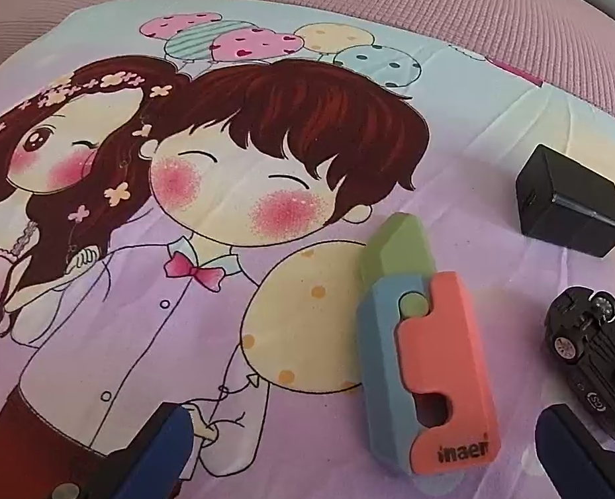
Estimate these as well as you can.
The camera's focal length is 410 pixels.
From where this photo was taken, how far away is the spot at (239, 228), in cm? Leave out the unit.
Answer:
17.2
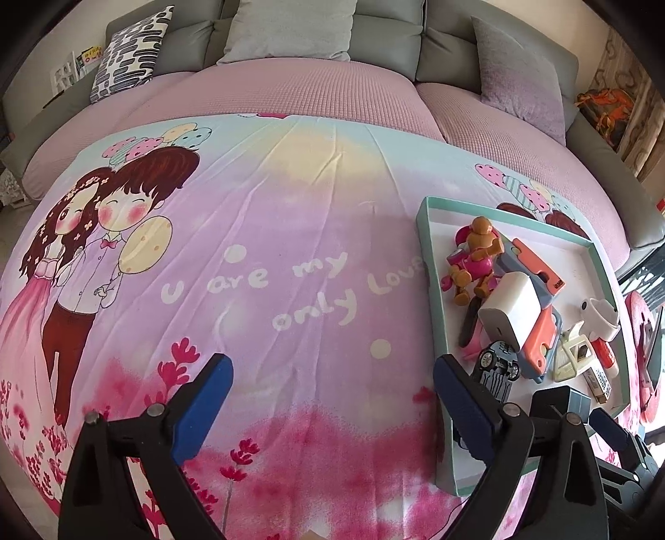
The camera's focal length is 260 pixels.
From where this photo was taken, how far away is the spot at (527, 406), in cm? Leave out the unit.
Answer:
14.7
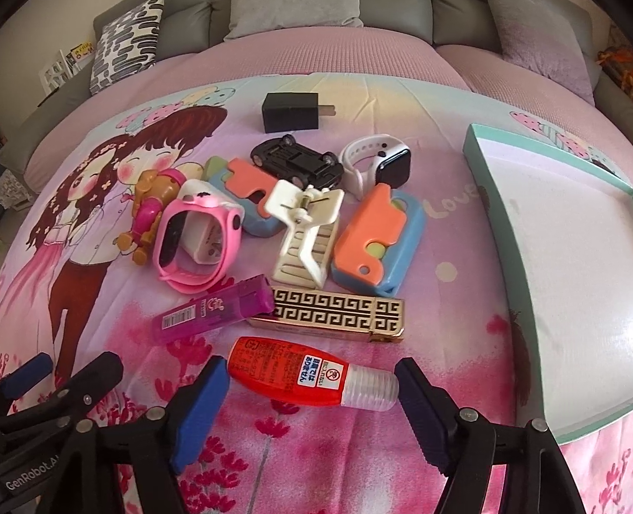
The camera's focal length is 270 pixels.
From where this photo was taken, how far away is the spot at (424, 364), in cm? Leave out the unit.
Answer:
12.1
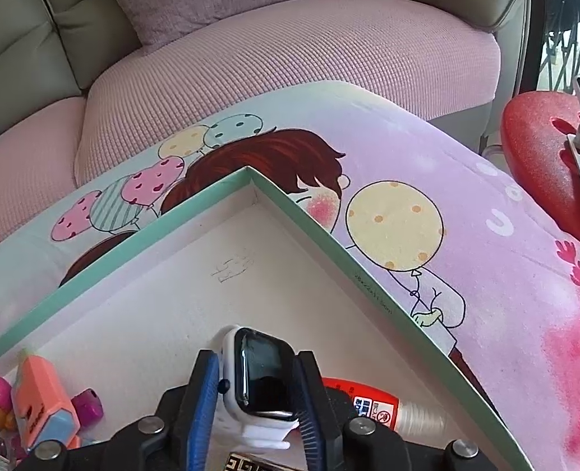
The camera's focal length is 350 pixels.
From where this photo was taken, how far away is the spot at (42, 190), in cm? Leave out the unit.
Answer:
38.2
